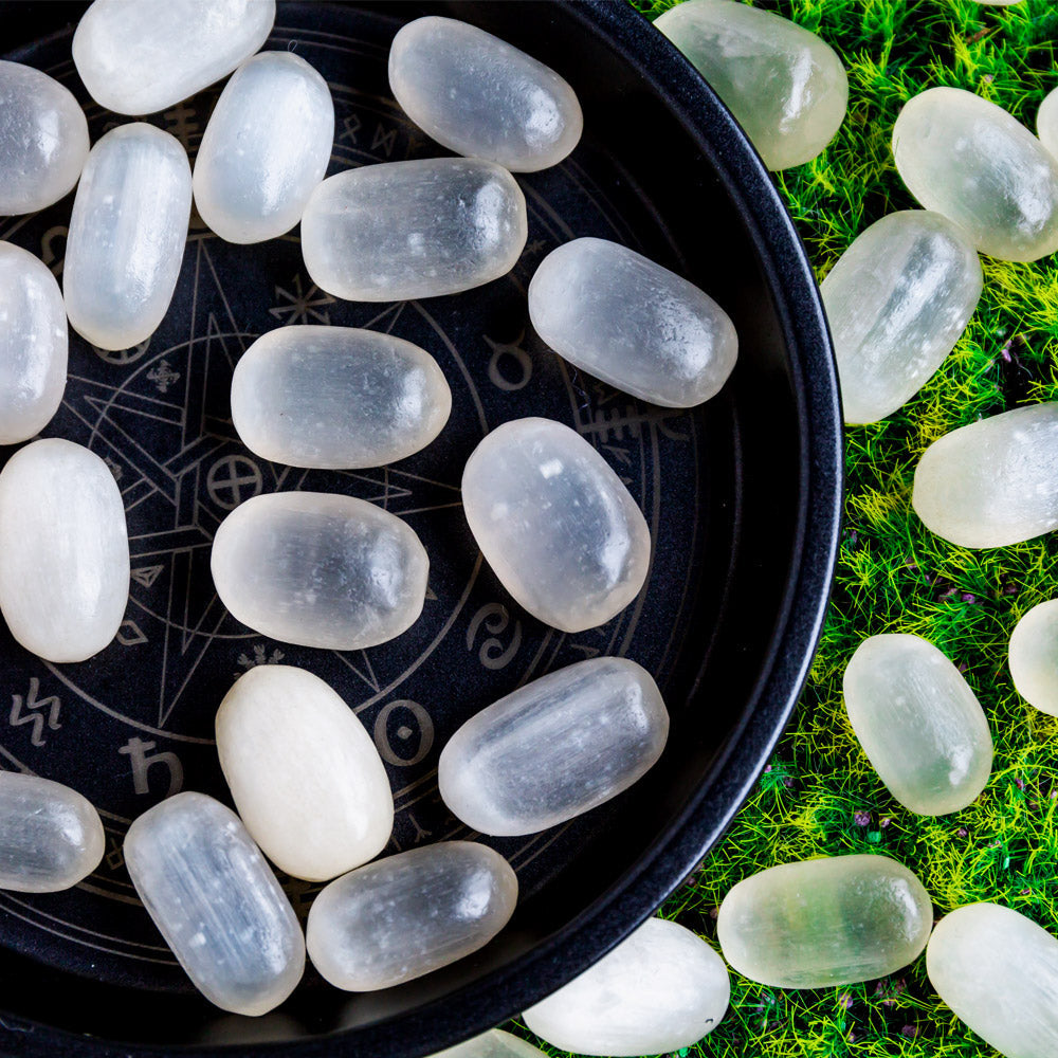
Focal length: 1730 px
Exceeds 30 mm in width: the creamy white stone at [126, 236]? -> No
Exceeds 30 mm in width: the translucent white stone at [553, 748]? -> No
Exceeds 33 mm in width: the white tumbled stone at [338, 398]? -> No
